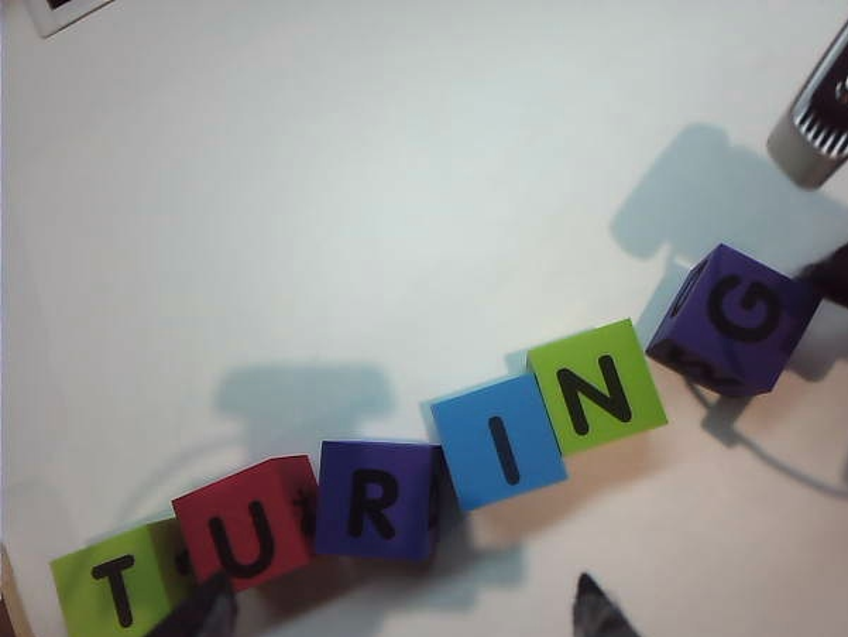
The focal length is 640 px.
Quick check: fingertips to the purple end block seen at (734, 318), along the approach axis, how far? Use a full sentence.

The gripper's remaining advance to be level with the purple end block seen at (734, 318) is 19.0 cm.

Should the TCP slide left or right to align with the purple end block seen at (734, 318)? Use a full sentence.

For alignment with the purple end block seen at (734, 318), the direction of travel is right.

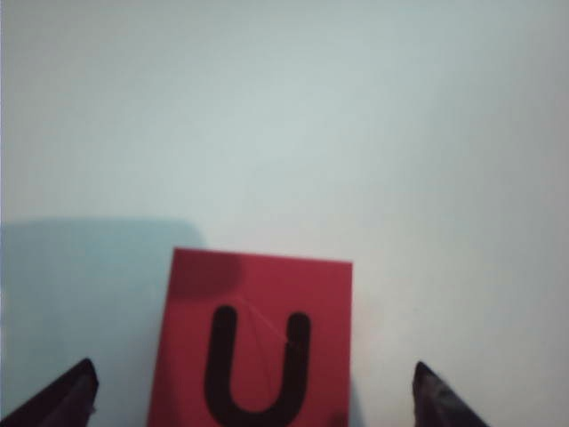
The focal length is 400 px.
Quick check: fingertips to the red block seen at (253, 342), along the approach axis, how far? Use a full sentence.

The gripper's remaining advance to be level with the red block seen at (253, 342) is 1.1 cm.

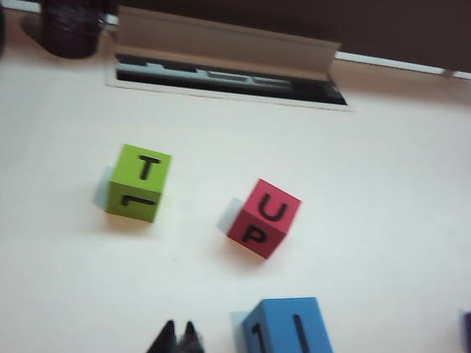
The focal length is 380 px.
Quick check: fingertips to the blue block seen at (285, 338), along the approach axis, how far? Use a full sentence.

The gripper's remaining advance to be level with the blue block seen at (285, 338) is 13.4 cm.

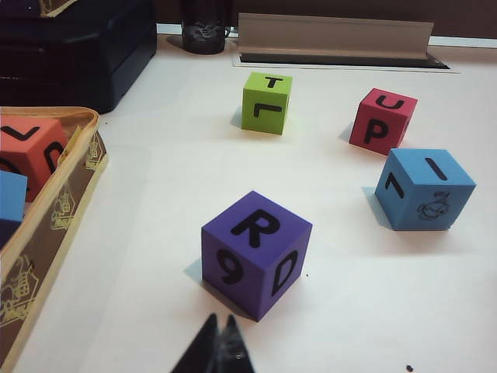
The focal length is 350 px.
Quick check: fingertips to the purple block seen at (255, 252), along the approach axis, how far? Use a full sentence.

The gripper's remaining advance to be level with the purple block seen at (255, 252) is 9.3 cm.

